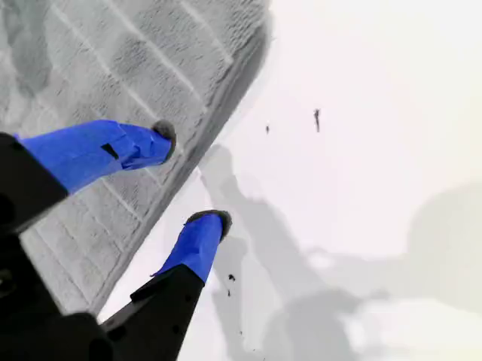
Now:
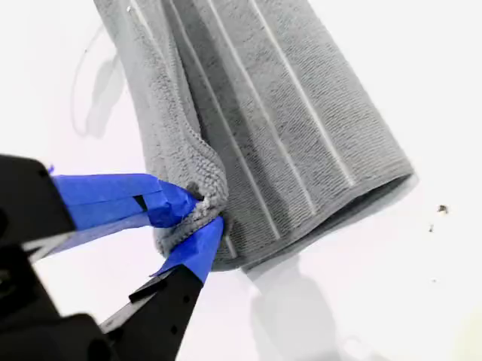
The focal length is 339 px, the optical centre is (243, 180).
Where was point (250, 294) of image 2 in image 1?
out of view
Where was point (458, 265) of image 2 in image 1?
[268, 320]
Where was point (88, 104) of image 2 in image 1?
out of view
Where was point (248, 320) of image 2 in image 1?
out of view
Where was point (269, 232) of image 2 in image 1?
hidden
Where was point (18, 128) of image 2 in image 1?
out of view
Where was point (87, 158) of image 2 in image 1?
out of view
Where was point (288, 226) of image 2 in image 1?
hidden
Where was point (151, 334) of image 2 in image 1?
on the gripper
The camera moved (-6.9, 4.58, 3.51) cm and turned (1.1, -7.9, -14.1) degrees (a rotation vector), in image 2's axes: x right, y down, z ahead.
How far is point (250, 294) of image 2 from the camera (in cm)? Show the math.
Same point in image 1: out of view, so can't triangulate
Depth ≈ 19.7 cm
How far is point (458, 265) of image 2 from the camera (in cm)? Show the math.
Same point in image 1: (268, 320)
Lens distortion: small
Without the rotation = (268, 320) rotated by (-1.1, 7.9, 14.1) degrees = (279, 337)
Parallax in x = 279 - 458 = -179 px
Pixels from centre = 279 - 243 = 36 px
Depth = (focal length × move right - pixels from centre × move ahead) / parallax = (339 × (-6.9) - 36 × 3.51) / (-179) = (-2339.1 - 126.36) / (-179) = -2465.46 / (-179) = 13.8 cm
